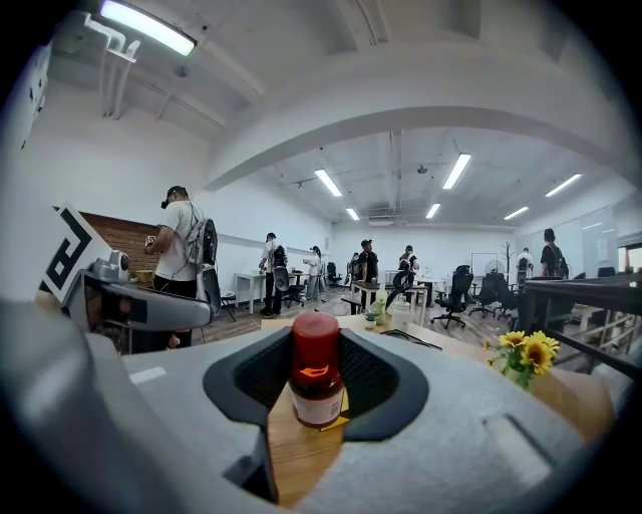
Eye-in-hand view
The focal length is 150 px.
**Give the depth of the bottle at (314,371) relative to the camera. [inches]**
3.4 inches

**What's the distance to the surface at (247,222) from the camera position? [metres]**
3.023 metres

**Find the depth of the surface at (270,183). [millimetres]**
3468 millimetres

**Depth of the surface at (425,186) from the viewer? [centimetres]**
373.2 centimetres

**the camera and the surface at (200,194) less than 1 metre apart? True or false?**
False

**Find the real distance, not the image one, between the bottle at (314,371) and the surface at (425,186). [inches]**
207.2 inches

